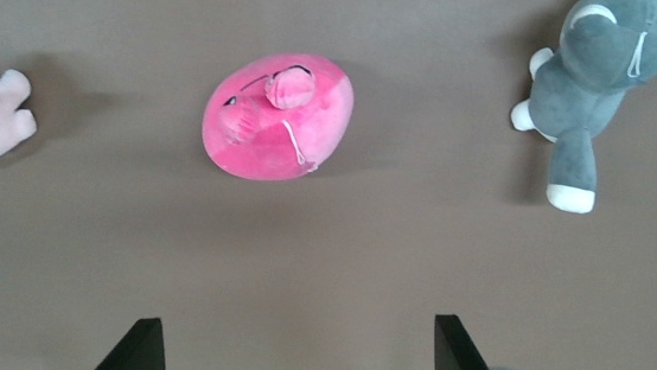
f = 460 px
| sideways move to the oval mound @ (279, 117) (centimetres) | left by 4.0 |
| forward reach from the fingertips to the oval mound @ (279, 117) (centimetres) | 33.0 |
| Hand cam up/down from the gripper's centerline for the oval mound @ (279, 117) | up |
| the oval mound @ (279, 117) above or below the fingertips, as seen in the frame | above |
